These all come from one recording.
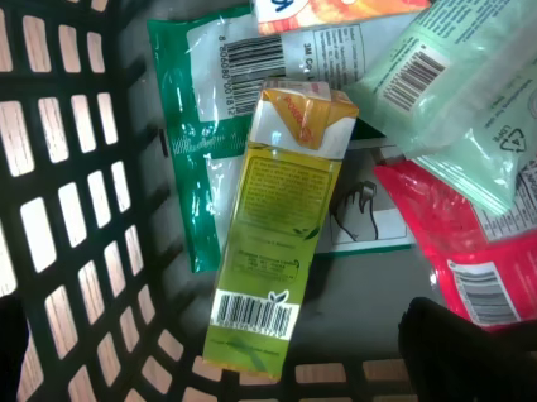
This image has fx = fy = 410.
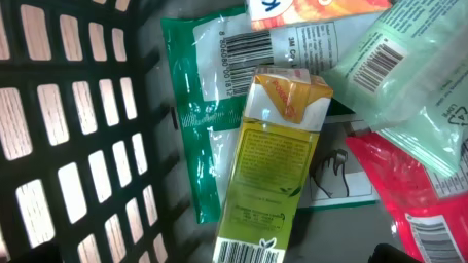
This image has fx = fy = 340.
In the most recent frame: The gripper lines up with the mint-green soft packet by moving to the right.
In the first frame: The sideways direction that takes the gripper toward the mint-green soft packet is right.
